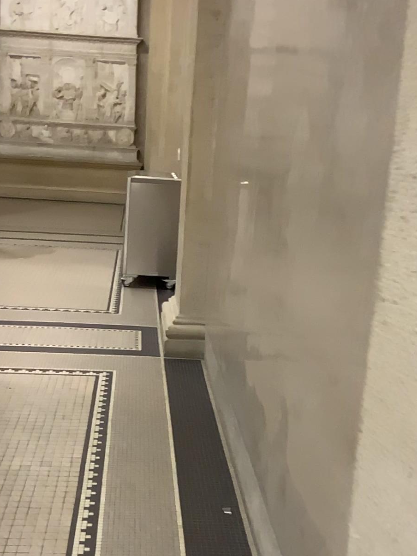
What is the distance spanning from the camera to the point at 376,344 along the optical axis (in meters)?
0.94

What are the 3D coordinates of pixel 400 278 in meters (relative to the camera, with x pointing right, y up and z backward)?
(0.23, 0.00, -0.87)

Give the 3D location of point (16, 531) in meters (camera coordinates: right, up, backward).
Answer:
(-0.70, -0.92, -2.64)

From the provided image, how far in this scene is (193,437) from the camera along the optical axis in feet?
11.8

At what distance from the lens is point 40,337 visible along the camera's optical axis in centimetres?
470

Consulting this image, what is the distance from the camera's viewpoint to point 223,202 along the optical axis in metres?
4.20

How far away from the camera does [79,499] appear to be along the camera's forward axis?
9.52ft

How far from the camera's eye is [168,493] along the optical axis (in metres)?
3.03

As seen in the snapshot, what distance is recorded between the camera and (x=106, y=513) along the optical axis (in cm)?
283

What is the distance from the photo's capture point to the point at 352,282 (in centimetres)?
166

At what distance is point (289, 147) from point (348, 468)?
1169mm

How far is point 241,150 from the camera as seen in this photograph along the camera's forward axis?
3.43 m

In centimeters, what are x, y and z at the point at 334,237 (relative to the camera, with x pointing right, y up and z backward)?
(31, 10, -183)
